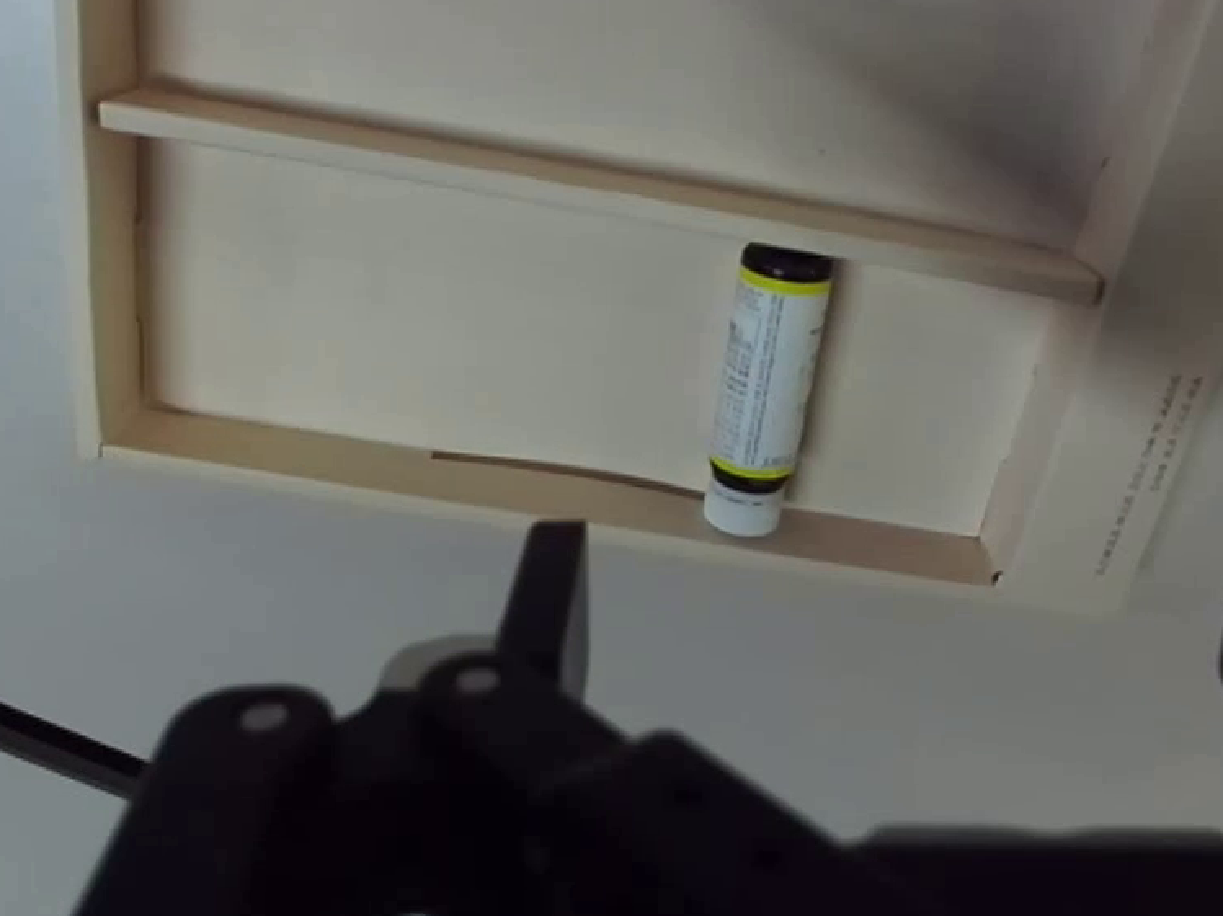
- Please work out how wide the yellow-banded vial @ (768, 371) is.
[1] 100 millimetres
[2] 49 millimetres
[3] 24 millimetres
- [3] 24 millimetres
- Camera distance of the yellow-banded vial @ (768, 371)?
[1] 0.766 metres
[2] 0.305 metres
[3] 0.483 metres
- [2] 0.305 metres
